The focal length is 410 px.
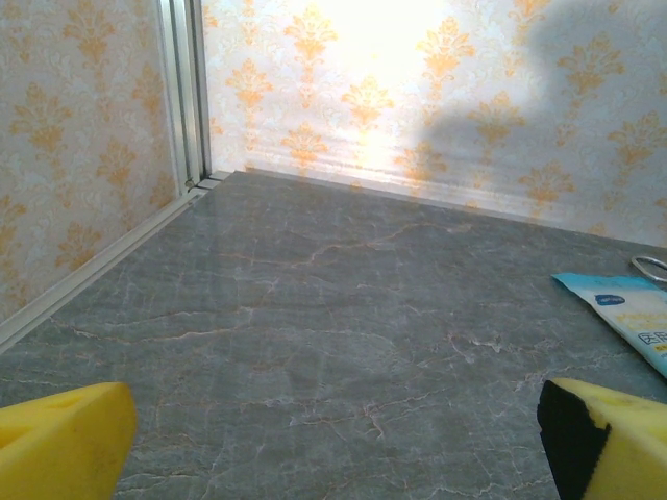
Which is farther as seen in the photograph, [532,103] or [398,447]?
[532,103]

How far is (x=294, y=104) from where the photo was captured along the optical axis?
48.5 centimetres

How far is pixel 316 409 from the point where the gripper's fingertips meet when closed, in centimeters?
14.6

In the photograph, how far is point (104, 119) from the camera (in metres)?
0.392

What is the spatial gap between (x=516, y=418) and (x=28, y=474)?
9.35 inches

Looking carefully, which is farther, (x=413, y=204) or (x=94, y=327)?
(x=413, y=204)

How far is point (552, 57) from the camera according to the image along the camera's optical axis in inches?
15.79

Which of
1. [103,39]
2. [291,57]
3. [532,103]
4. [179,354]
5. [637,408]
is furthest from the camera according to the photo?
[291,57]

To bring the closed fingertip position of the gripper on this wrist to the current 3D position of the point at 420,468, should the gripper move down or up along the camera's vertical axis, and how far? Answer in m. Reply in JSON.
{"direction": "down", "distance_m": 0.074}

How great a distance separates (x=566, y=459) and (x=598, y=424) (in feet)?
0.050

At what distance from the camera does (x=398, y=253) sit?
0.376 meters

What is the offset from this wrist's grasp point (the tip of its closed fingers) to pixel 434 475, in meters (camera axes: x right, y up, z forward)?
(0.051, -0.077, 0.108)

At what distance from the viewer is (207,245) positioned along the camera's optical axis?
36.3cm

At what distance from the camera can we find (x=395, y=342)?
0.916ft

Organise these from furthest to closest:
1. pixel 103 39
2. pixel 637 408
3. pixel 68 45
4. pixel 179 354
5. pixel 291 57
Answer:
pixel 291 57, pixel 103 39, pixel 68 45, pixel 179 354, pixel 637 408

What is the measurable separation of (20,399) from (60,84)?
255 millimetres

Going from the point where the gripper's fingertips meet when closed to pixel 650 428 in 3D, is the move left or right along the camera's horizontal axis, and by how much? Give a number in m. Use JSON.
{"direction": "right", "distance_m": 0.052}

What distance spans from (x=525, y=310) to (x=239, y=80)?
1.306 ft

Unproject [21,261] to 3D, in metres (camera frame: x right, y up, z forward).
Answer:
(-0.251, -0.009, 0.332)

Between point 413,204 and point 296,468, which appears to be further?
point 413,204

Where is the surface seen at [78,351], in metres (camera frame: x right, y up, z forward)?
(-0.153, -0.062, 0.249)

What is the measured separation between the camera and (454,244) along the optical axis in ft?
1.312

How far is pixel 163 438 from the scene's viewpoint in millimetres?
207

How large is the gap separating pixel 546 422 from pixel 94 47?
43.5cm

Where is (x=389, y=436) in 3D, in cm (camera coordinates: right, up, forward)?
(3.2, -9.9, 21.8)

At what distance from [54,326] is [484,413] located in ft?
0.900

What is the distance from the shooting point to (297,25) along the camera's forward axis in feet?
1.451
